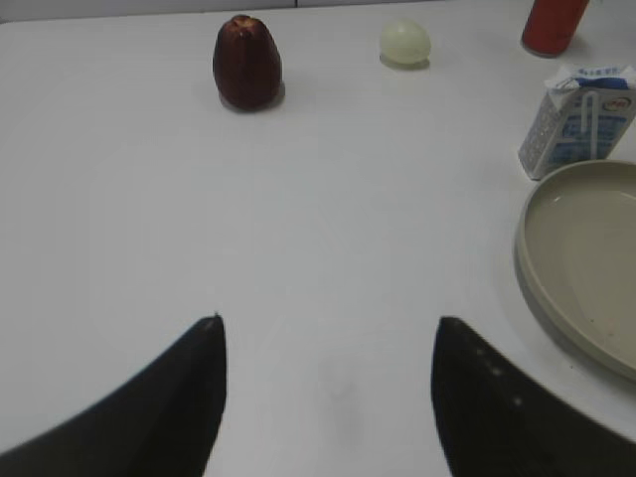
Depth to the spot at [118, 199], please. Measure in cm.
Around 41.3cm.
Who is nearer to the camera, the spot at [379, 220] or the spot at [27, 276]?
Closer: the spot at [27, 276]
Quick check: how far is the spot at [602, 173] from the spot at [118, 199] (cm)?
They're about 42.3cm apart.
What is the depth value of the spot at [240, 183] (cm)?
Around 43.8cm.
I need the actual distance from the spot at [379, 220] to the spot at [389, 232], not the on-screen one. Measure in cm.
Straight line: 1.5cm.
Check: the spot at [444, 278] nearer than 80cm to camera?
yes
